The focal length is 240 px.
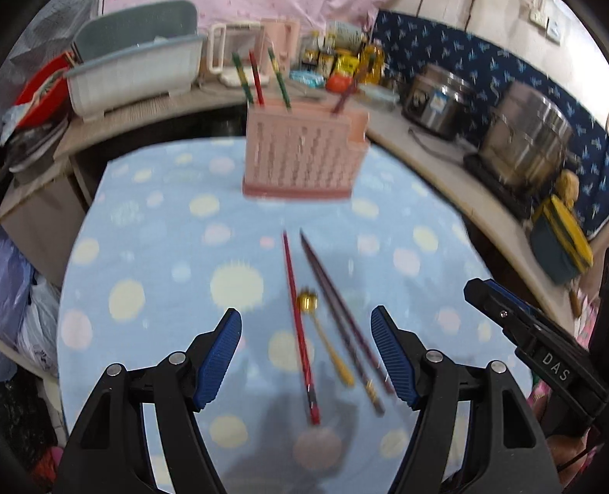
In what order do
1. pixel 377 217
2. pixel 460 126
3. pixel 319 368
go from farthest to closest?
pixel 460 126 → pixel 377 217 → pixel 319 368

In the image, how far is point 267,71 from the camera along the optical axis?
662 mm

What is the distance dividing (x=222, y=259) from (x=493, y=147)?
75.1cm

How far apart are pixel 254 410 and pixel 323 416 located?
0.066 meters

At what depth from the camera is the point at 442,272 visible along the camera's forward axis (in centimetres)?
33.4

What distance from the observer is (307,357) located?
22.4cm

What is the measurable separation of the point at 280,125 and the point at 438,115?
69.6 cm

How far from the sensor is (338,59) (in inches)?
32.18

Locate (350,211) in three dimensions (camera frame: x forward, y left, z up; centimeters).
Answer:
(38.1, -7.5, 5.8)

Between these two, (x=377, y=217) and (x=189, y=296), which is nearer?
(x=189, y=296)

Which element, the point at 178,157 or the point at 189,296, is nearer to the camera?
the point at 189,296

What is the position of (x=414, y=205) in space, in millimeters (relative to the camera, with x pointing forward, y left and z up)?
(432, -219, 82)

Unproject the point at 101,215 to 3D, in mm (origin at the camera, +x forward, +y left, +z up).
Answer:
(277, 326, 51)

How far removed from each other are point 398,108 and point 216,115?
2.514 feet

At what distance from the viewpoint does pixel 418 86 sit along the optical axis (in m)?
0.637

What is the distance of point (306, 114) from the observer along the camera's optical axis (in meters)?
0.265

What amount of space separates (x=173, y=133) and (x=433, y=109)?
82.4cm

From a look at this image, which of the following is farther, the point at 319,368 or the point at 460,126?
the point at 460,126

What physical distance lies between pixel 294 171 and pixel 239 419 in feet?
1.044

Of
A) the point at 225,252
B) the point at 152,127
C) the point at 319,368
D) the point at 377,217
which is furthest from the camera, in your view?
the point at 152,127

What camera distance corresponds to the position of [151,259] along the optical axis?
0.835 feet

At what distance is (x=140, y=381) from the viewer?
6.0 centimetres

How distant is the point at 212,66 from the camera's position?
1.765 feet
